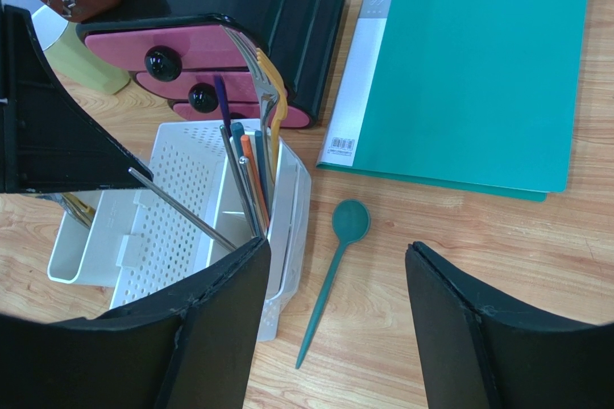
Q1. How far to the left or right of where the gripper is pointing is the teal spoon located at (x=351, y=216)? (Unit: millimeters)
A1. Right by 14 millimeters

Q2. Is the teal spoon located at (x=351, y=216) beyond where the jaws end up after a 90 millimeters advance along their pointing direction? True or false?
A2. True

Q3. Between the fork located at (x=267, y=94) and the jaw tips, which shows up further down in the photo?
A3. The jaw tips

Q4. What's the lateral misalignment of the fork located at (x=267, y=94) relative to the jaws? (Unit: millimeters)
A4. Left by 48 millimeters

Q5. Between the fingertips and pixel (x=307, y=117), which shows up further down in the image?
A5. The fingertips

